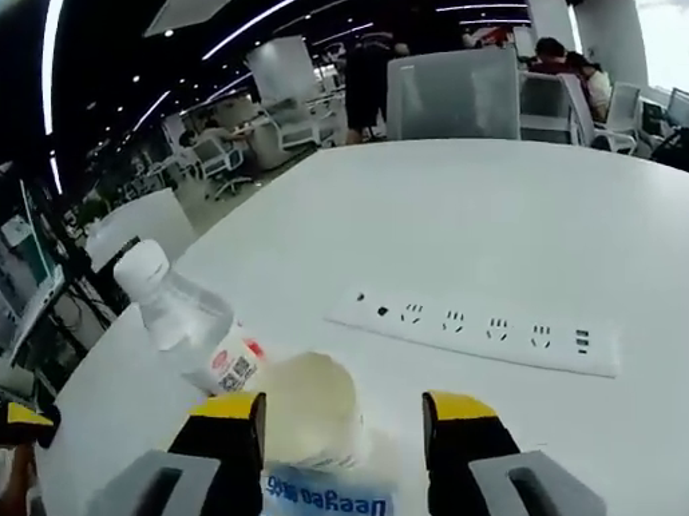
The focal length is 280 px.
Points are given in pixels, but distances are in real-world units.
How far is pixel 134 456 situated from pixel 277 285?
0.991 feet

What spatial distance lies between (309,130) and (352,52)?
914 millimetres

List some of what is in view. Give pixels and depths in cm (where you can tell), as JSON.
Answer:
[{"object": "paper cup", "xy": [317, 408], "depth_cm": 13.4}, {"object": "water bottle", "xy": [197, 330]}, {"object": "white table", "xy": [529, 210], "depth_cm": 35.0}]

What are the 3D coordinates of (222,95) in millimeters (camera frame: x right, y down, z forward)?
(-2338, -3192, 4468)

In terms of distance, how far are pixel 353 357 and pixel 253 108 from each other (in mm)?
5712

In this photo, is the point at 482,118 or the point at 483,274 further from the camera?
the point at 482,118

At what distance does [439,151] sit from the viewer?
62.0cm

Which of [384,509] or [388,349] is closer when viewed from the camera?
[384,509]

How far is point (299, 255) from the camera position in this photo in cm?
41.7

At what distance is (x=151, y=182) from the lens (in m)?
4.498

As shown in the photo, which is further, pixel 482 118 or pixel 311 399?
pixel 482 118

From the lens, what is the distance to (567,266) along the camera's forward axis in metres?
0.249

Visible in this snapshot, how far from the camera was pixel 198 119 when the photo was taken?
4.544 metres

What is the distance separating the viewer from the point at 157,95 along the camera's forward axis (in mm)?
3943

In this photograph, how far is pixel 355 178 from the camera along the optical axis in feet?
2.009

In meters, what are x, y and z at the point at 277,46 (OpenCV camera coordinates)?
(-1.196, -3.913, 4.005)

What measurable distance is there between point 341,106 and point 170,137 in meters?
3.811

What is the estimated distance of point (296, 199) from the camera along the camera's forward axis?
0.608 m
